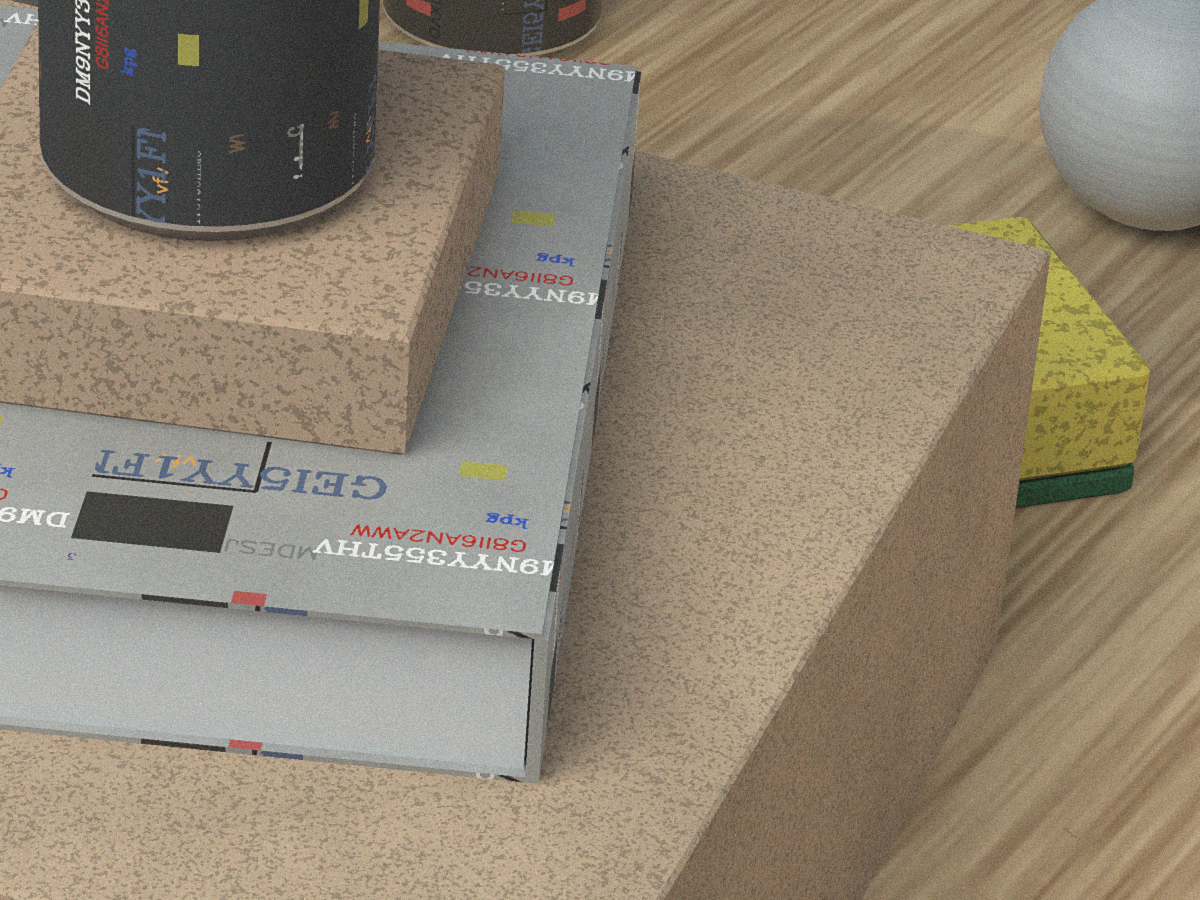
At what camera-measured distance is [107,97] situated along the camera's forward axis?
2.113 feet

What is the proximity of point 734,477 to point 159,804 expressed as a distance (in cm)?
12.9

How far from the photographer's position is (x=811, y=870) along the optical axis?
0.704m

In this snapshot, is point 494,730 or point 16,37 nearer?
point 494,730

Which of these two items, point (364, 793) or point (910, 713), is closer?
point (364, 793)

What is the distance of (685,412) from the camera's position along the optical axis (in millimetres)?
717

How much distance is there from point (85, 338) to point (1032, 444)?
267 millimetres

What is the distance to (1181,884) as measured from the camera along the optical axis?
0.763 m

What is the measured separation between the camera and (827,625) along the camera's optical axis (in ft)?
2.192

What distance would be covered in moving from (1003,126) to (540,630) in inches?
16.25

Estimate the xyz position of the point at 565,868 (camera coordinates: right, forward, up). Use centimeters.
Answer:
(-0.5, 61.2, -6.1)

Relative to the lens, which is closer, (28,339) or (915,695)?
(28,339)

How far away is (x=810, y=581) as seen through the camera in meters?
0.677

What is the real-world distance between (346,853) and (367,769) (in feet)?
0.066

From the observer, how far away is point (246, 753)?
24.79 inches

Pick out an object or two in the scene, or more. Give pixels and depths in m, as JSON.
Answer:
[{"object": "box", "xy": [256, 306], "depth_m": 0.643}]

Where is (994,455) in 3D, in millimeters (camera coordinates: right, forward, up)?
(72, 768, -1)

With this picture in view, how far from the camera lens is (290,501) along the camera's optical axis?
25.11 inches
